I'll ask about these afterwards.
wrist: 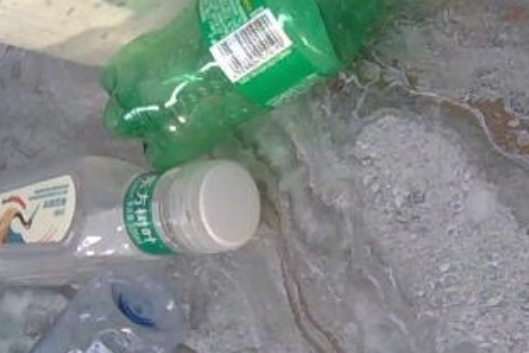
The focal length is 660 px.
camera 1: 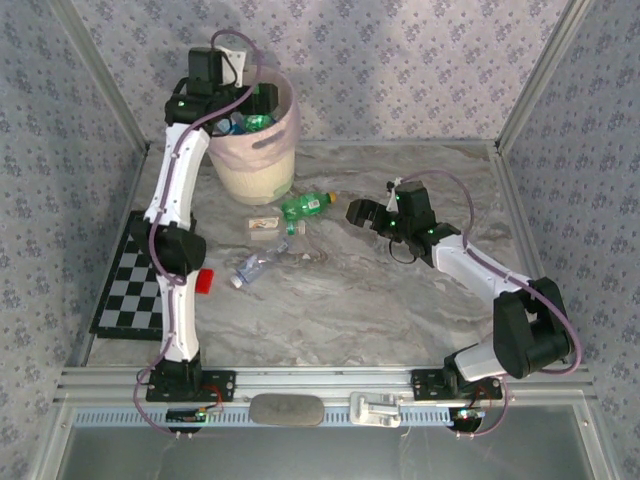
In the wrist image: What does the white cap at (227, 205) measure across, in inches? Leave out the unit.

1.6

